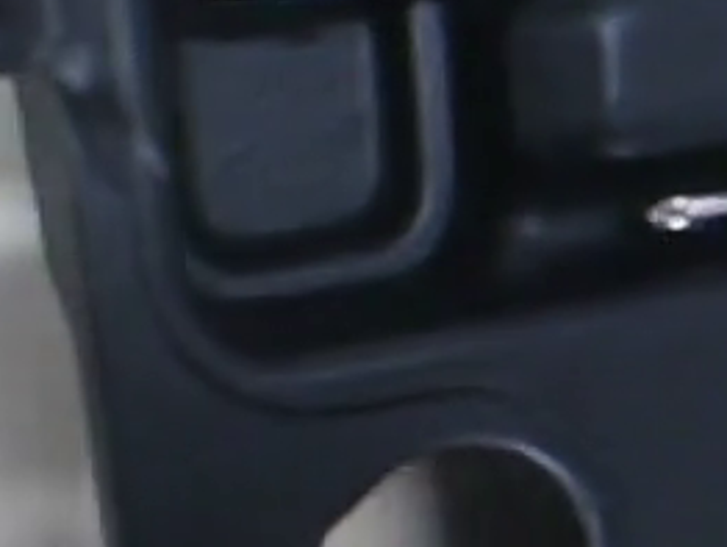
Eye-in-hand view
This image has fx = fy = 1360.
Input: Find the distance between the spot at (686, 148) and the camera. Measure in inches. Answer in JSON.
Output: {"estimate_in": 4}
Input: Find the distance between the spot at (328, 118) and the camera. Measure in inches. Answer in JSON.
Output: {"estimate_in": 4}
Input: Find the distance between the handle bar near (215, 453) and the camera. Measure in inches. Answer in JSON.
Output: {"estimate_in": 4}
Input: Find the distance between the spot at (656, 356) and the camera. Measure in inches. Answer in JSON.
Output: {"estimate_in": 4}
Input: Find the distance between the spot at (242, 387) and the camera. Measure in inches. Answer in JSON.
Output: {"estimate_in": 4}
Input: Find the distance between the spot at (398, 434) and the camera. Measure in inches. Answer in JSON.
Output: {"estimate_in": 4}
